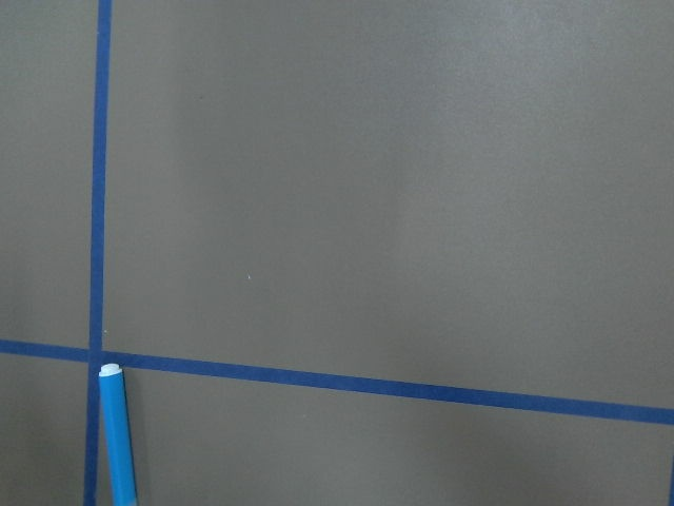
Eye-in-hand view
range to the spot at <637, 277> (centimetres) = 30
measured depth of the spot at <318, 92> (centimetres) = 32
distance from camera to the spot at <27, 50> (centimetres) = 35
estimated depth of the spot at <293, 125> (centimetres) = 32
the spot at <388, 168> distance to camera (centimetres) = 32
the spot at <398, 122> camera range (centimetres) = 31
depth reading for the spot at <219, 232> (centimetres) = 33
